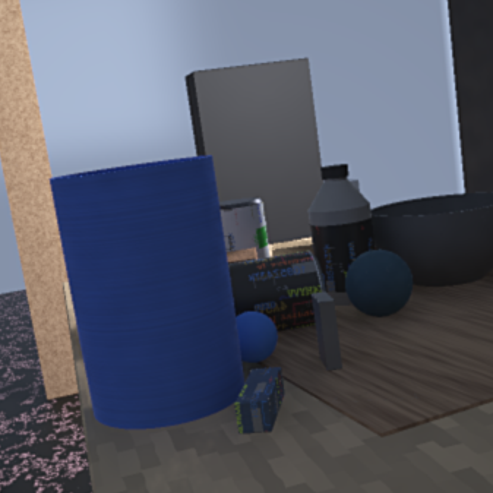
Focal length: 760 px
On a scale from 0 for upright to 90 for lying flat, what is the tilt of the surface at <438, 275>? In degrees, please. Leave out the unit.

44

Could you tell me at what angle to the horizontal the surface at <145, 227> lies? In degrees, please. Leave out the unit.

90

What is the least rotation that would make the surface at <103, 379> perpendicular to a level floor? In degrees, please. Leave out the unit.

1

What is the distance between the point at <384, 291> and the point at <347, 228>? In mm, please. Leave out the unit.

108

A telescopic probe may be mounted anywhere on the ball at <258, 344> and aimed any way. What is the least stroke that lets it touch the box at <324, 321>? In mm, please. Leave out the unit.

37

